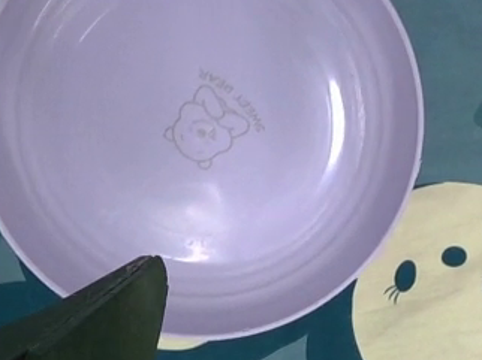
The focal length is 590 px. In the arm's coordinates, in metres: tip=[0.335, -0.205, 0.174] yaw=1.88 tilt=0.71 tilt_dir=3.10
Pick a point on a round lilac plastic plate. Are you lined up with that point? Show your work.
Round lilac plastic plate: at (195, 78)
Going straight down, the gripper lands at: (242, 173)
Offset right in the image ≈ -0.021 m
Offset up in the image ≈ 0.047 m
Image right, in the arm's axes = (cos(yaw), sin(yaw)) = (cos(1.88), sin(1.88)) = (-0.304, 0.953)
Image up, in the arm's axes = (-sin(yaw), cos(yaw)) = (-0.953, -0.304)
Move = offset right × image right + offset up × image up = -0.021 × (-0.304, 0.953) + 0.047 × (-0.953, -0.304) = (-0.038, -0.034) m
New position = tip + move = (0.335, -0.205) + (-0.038, -0.034) = (0.297, -0.239) m
Length of the move = √((-0.038)² + (-0.034)²) = 0.051 m
Lined up (within 0.02 m)? 0.051 ≥ 0.02, so no
